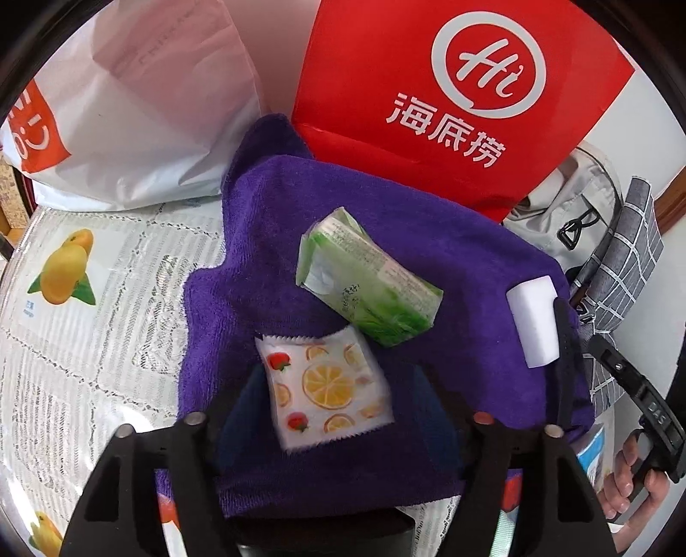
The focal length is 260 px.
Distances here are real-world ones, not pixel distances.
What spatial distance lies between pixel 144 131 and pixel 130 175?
3.7 cm

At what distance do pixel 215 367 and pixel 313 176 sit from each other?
0.448ft

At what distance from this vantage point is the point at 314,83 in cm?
13.4

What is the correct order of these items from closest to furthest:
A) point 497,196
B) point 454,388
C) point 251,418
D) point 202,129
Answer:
point 251,418, point 202,129, point 454,388, point 497,196

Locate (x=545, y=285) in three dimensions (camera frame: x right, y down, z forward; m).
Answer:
(0.200, -0.012, 0.198)

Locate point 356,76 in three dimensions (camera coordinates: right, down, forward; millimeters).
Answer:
(12, -143, 126)

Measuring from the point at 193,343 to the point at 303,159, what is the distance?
0.462 ft

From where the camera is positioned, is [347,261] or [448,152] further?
[448,152]

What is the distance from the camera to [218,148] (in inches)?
5.66

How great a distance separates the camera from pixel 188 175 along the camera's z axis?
140 millimetres

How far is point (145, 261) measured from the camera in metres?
0.142

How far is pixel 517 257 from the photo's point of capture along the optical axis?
0.229 m

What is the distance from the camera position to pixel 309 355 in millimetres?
143

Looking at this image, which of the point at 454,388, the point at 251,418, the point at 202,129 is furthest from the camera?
the point at 454,388

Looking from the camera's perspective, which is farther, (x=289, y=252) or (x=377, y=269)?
(x=289, y=252)

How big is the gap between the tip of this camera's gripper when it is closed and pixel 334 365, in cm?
1.6

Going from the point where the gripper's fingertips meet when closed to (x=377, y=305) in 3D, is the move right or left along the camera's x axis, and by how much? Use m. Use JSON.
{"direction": "right", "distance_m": 0.020}

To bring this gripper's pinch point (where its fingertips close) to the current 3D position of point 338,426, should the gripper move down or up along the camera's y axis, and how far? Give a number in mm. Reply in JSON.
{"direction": "down", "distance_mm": 35}

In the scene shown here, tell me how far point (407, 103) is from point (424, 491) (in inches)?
9.35

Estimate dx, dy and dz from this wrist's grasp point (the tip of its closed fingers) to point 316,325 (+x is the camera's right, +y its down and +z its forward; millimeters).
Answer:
(-13, -19, 23)

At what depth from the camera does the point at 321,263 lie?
129mm

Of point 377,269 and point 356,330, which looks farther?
point 356,330

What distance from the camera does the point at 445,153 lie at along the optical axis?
17.1 cm

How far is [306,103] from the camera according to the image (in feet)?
0.491

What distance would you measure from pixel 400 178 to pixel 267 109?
0.121m

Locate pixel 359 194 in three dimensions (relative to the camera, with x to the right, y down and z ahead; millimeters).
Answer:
(15, -75, 181)

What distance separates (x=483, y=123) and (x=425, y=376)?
178 millimetres
